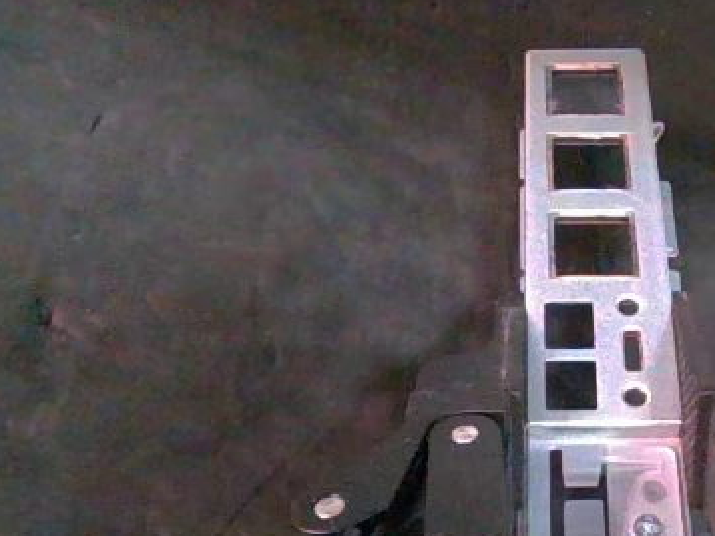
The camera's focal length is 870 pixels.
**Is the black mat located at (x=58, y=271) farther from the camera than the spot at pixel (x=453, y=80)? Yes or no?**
no

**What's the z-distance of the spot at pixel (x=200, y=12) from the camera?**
around 0.183 meters

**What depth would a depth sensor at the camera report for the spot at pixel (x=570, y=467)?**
around 0.142 meters

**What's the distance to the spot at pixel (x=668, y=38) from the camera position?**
around 0.245 meters

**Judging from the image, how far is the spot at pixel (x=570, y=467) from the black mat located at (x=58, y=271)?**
around 0.088 meters

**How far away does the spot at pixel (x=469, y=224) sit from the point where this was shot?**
around 0.186 meters

